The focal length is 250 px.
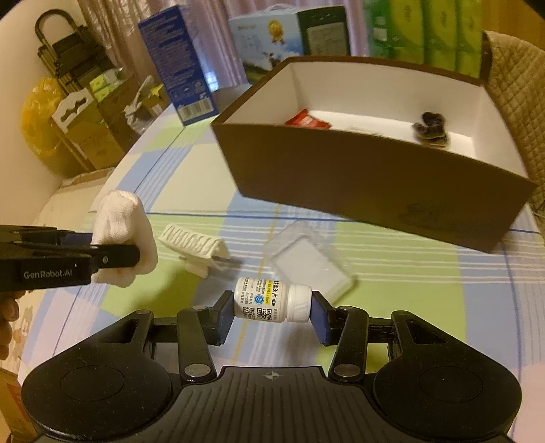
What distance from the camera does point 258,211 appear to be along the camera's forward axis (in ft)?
1.07

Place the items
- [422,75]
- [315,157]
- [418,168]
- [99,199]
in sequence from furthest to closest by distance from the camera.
[99,199], [422,75], [315,157], [418,168]

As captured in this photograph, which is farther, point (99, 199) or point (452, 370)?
point (99, 199)

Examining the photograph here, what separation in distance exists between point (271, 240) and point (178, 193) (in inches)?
7.47

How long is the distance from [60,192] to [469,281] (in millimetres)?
1862

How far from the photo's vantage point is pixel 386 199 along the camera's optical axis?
237mm

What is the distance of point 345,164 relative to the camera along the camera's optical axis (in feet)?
0.74

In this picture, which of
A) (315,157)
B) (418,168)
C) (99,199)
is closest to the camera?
(418,168)

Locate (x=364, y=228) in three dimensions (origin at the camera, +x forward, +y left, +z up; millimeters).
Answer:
(278, -106, 8)

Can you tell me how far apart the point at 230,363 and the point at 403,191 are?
0.767 ft

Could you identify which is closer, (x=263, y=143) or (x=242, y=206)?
(x=263, y=143)

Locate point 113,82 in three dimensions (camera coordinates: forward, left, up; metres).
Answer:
(1.007, 0.866, 0.836)

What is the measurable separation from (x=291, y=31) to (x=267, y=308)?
45.1 cm

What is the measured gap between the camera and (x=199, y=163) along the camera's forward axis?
0.42 m

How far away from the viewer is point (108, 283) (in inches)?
7.30

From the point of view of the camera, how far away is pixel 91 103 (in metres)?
1.01

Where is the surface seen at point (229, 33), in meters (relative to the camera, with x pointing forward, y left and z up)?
(1.062, 0.236, 1.110)

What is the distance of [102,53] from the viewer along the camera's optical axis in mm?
1173

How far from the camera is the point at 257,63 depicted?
0.50 m

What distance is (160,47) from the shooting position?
1.198 feet

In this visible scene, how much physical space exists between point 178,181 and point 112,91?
99.2 cm

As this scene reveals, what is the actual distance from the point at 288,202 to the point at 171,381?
27.8cm

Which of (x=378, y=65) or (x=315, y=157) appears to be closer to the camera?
(x=315, y=157)
